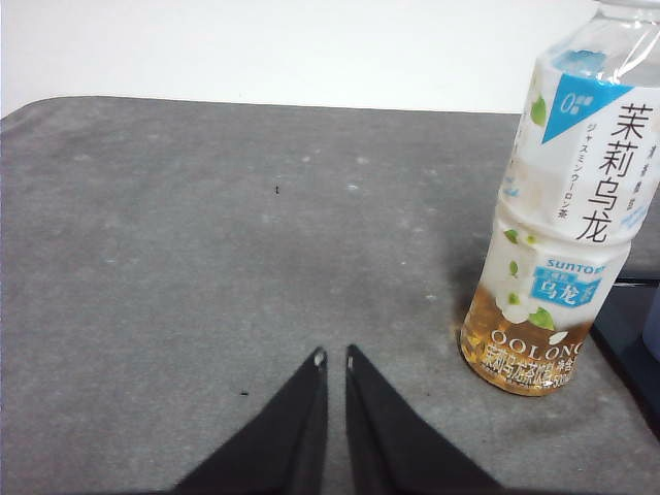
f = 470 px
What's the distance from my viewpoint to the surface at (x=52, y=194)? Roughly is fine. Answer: 429mm
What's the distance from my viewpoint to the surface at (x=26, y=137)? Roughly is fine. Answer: 536mm
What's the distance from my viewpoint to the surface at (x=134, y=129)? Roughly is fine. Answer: 576mm
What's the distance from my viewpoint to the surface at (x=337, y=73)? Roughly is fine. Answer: 663mm
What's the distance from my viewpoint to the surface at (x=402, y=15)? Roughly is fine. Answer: 625mm
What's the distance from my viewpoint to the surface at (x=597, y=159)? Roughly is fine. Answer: 186mm
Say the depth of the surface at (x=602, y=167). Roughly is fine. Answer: 187mm
